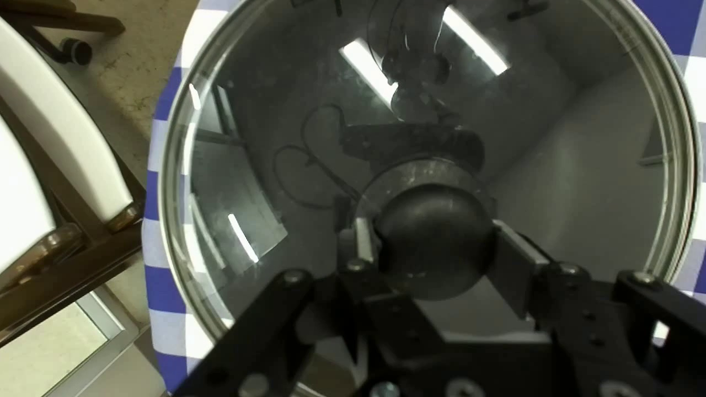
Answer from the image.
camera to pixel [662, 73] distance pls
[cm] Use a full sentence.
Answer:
Pixel [662, 73] appears at a camera distance of 17.9 cm.
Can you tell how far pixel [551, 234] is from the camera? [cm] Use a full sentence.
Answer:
The distance from the camera to pixel [551, 234] is 19.8 cm.
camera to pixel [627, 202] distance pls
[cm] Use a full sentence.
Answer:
From the viewpoint of this photo, pixel [627, 202] is 19.5 cm away.
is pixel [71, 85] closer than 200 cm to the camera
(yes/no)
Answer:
yes
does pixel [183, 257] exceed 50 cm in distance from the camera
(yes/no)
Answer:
no
